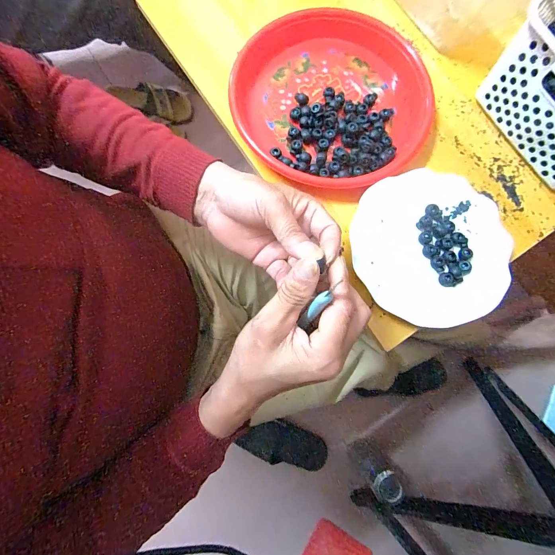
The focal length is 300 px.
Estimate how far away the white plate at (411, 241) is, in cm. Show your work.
Edge pixels: (350, 245), (513, 245)
Real size ~ 19.5 cm
Size in pixels = 513 - 350 = 163 px
Distance = focal length * real size / size in pixels = 300 * 19.5 / 163 = 35.9 cm
